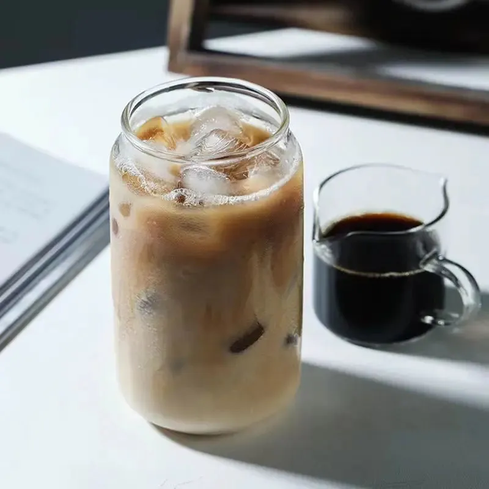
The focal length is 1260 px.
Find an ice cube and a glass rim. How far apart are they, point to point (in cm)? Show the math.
Ice cube: at (216, 134), depth ≈ 47.3 cm
Glass rim: at (207, 87), depth ≈ 50.5 cm
Gap in the image plane ≈ 2.2 cm
Depth gap = 50.5 - 47.3 = 3.2 cm
Total distance = √(gap in the image plane² + depth gap²) = √(2.2² + 3.2²) = 3.9 cm
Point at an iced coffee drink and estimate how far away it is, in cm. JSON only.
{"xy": [208, 254], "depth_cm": 45.1}
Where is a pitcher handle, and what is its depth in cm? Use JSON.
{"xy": [461, 287], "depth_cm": 53.2}
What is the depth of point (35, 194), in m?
0.639
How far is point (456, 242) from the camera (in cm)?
61.2
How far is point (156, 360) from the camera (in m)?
0.482
